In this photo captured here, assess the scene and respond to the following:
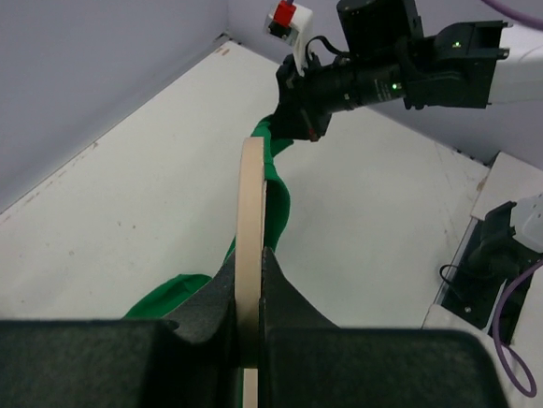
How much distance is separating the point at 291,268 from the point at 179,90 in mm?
497

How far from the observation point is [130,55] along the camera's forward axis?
0.76 metres

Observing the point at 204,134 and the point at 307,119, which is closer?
the point at 307,119

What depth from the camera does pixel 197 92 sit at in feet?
2.76

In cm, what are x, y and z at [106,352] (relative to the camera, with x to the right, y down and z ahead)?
(-1.5, 1.4, 3.4)

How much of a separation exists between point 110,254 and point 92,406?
64.3 cm

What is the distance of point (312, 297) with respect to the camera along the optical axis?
59.3 cm

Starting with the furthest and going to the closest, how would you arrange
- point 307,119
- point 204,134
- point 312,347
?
point 204,134
point 307,119
point 312,347

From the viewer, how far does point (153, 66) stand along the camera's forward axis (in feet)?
2.74

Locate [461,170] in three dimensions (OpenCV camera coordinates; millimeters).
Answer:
(396, -69, 757)

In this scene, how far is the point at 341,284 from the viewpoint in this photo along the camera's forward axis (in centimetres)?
60.7

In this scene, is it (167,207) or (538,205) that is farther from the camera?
(167,207)

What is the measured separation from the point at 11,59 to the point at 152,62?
0.30m

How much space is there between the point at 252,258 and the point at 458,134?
84.2cm

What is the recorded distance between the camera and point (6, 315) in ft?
1.81

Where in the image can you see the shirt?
[274, 192]

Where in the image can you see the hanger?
(250, 215)

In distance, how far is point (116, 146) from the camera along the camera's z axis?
0.74m

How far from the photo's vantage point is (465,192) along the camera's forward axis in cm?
72.7
